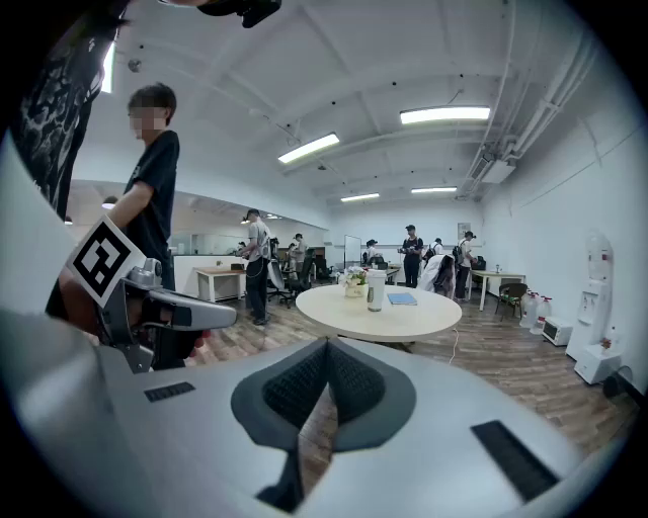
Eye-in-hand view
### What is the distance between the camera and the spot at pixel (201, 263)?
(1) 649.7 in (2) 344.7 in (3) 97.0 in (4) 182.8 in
(3) 97.0 in

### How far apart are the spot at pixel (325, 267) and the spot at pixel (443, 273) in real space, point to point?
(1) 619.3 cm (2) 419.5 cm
(2) 419.5 cm

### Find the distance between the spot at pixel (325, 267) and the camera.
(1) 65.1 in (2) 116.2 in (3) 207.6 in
(3) 207.6 in

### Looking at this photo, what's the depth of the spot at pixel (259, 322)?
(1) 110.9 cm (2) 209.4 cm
(2) 209.4 cm

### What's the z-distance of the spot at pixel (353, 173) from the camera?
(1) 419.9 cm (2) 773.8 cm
(1) 419.9 cm

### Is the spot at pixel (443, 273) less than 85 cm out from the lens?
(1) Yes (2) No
(2) No

